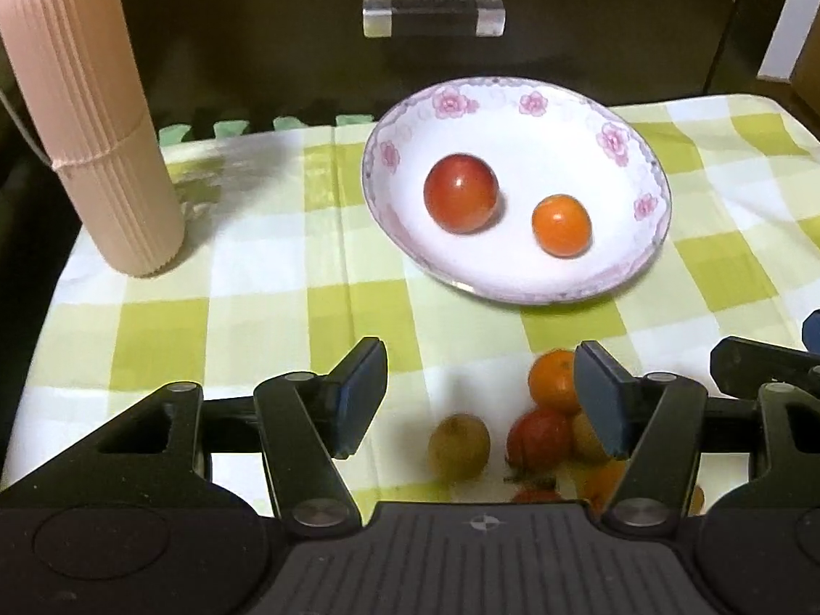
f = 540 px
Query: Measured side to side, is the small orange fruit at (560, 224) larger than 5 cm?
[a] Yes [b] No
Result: b
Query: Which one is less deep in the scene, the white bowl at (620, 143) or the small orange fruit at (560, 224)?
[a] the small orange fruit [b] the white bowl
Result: a
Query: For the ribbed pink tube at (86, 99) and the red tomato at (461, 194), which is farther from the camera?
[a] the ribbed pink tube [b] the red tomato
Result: b
